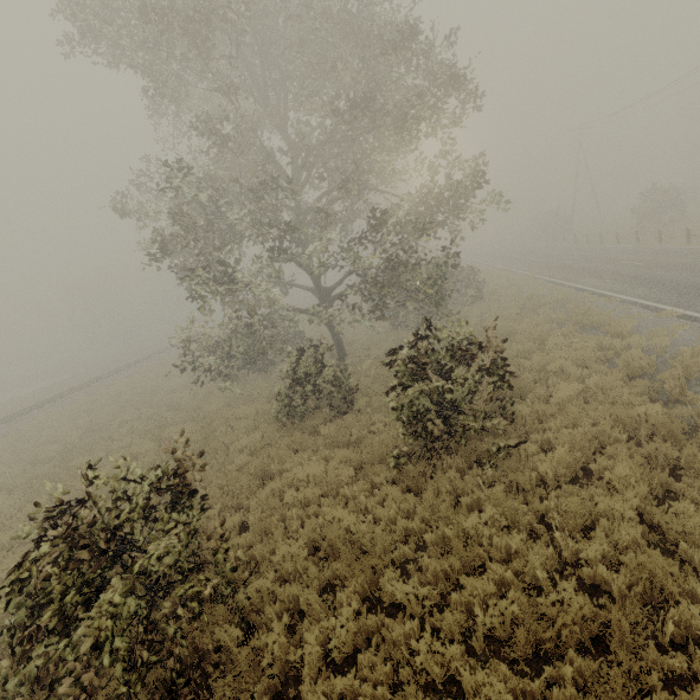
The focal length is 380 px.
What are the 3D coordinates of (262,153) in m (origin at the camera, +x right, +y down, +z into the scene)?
(-4.04, -9.04, 17.23)

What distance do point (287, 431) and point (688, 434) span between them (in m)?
9.66

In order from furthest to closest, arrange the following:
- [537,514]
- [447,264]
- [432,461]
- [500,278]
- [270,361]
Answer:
[500,278]
[270,361]
[447,264]
[432,461]
[537,514]

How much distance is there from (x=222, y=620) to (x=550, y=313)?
15970 mm

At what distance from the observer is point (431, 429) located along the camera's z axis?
26.1 feet

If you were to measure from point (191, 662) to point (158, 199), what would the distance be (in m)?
17.6

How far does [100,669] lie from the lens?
5.41 m

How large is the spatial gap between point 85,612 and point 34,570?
840 millimetres

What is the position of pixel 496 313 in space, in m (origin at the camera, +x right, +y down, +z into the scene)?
(6.94, -1.73, 18.06)

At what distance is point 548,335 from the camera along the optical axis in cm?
1429

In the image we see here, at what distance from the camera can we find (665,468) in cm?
685

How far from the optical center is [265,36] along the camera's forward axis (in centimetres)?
1486

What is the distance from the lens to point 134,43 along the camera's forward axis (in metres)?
11.0

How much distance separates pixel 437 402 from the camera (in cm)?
840

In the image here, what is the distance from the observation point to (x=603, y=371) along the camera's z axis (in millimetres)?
10357

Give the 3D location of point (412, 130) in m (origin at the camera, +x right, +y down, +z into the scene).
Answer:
(2.41, -8.42, 14.51)

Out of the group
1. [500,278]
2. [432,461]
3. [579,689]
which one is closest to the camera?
[579,689]

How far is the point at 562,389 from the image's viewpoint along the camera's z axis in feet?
30.5

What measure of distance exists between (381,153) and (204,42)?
6588mm

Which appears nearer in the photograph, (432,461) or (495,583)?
(495,583)

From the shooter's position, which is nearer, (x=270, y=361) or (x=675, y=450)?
(x=675, y=450)

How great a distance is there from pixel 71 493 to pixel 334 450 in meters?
8.60

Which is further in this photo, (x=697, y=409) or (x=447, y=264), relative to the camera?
(x=447, y=264)
